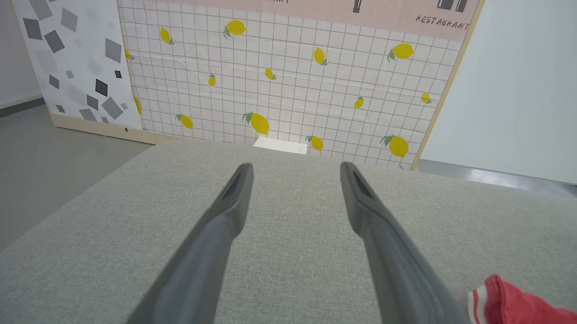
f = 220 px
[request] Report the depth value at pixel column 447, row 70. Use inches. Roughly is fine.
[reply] 30
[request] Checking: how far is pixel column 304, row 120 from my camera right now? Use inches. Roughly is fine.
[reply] 36
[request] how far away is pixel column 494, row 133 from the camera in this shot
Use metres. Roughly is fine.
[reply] 1.01
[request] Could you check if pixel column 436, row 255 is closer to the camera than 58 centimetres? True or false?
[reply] True.
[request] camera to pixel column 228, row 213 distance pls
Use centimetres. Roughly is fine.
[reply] 8
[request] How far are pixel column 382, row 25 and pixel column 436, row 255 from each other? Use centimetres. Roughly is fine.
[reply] 74
